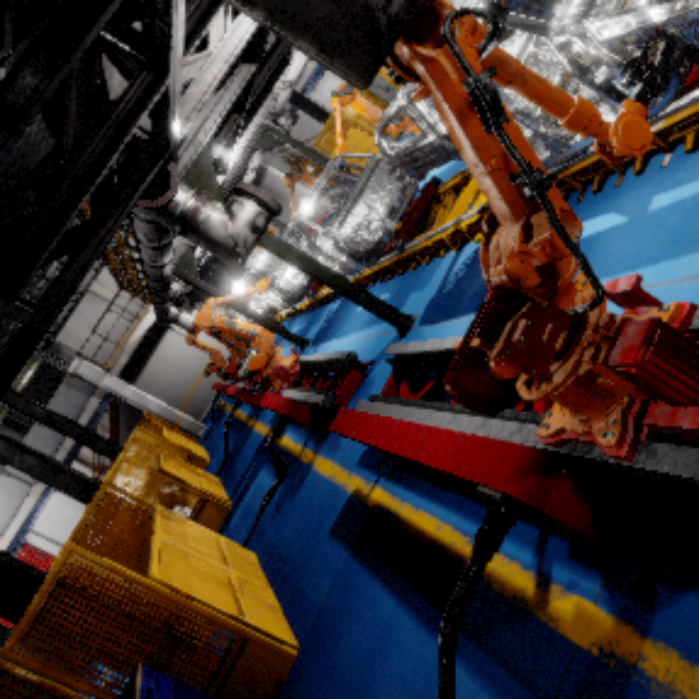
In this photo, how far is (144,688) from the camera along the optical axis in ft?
22.0

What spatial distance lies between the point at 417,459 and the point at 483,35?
2801mm

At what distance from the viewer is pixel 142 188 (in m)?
7.43

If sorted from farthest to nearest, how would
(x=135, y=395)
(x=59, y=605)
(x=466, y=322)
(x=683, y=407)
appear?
(x=135, y=395) → (x=466, y=322) → (x=59, y=605) → (x=683, y=407)

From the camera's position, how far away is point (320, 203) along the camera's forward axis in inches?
1316

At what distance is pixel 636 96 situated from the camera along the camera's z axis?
404 centimetres

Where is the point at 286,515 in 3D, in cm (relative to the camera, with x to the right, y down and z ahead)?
(-78, 214, 1087)

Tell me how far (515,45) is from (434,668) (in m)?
5.88

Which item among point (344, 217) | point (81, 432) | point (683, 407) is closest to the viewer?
point (683, 407)

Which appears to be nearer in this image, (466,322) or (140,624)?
(140,624)

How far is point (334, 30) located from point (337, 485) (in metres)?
7.02

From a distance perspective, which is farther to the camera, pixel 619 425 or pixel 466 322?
pixel 466 322

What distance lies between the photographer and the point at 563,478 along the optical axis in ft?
12.4

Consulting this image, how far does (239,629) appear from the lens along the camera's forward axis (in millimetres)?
7391

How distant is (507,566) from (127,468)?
11349 mm

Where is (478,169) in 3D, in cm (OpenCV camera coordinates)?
(62, -86, 354)

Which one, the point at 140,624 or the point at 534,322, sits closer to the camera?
the point at 534,322

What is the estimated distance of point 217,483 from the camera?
1834cm

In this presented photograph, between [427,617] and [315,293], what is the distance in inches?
579

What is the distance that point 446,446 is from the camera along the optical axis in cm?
493

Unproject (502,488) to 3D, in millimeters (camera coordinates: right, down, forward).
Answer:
(784, 673, 3950)

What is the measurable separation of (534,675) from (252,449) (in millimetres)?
13293

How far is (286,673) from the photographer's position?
294 inches
